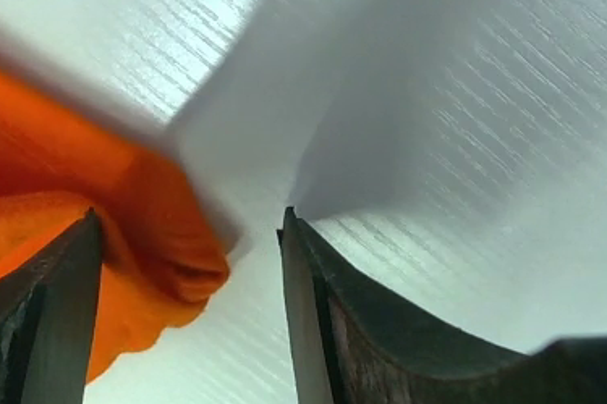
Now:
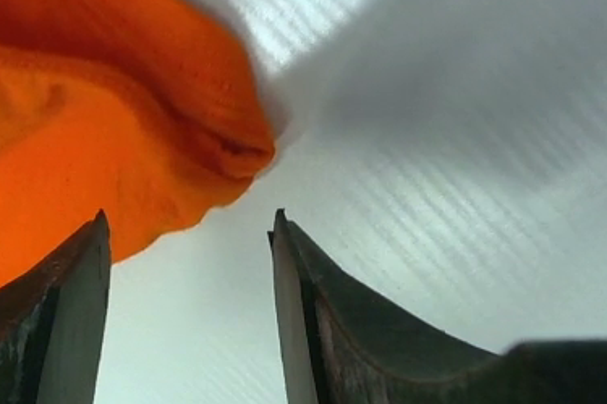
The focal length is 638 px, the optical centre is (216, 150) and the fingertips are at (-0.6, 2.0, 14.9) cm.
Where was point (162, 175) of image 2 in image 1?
[118, 301]
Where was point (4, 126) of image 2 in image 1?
out of view
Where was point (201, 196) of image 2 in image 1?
[157, 319]
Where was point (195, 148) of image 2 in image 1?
[149, 274]
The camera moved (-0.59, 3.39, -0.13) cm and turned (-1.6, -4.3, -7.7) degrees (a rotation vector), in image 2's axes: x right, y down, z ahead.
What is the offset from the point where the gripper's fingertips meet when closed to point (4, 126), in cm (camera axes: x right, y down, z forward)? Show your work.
Match in image 1: out of view, so can't triangulate
Depth ≈ 20.7 cm
Right of the camera = (x - centre x) × depth / focal length = (4 - 216) × 20.7 / 638 = -6.9 cm
Down from the camera = (y - centre y) × depth / focal length = (126 - 150) × 20.7 / 638 = -0.8 cm
Offset = (right, down, depth) - fingertips = (-6.9, -0.8, 20.7) - (-0.6, 2.0, 14.9) = (-6.3, -2.8, 5.8) cm
Would closing now pinch that exact spot? no
